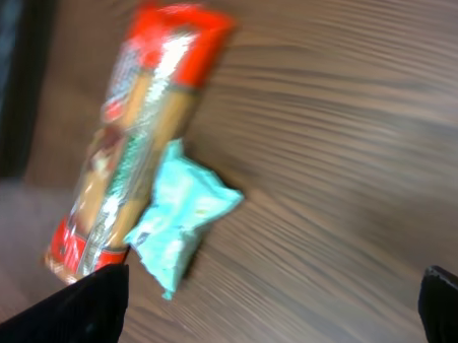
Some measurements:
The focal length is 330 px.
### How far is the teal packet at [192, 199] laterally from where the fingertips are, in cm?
I'd say 6.8 cm to the left.

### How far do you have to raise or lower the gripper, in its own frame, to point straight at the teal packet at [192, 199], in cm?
Shift 7.0 cm down.

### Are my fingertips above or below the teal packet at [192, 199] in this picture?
In the picture, the fingertips are below the teal packet at [192, 199].

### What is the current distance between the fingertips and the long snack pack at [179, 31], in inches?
9.9 in away.

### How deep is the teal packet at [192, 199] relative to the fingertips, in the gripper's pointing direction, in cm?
Around 16.5 cm to go.

